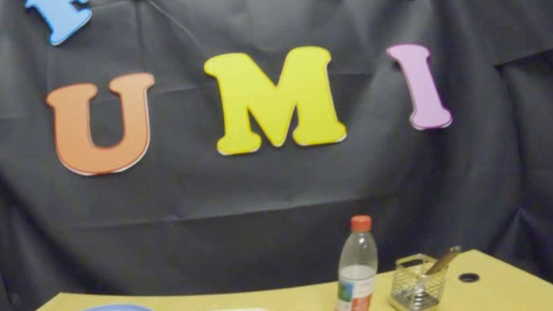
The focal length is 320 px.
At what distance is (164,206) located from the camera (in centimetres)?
79.8

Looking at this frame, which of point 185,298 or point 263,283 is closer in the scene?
point 185,298

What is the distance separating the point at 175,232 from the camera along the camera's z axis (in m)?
0.795

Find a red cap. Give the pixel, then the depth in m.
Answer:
[360, 224], 0.479 m

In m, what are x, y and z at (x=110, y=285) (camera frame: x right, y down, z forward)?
(-0.450, 0.424, 0.733)

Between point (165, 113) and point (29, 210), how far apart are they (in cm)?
51.3

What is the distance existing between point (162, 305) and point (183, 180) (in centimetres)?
38.2

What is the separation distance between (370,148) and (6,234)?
1137 mm

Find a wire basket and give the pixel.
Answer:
[416,285]

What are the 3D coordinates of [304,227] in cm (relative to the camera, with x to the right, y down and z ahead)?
(8.3, 22.3, 86.3)

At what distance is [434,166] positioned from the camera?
3.154ft

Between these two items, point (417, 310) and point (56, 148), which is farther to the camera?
point (56, 148)

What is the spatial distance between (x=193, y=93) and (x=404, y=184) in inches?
27.63

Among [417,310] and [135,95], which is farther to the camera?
[135,95]

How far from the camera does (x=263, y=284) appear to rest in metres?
0.828

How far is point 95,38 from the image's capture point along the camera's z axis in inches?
31.94

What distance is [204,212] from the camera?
81.7 cm

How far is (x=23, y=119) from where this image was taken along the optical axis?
0.699m

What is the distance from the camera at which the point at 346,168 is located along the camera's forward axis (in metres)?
0.903
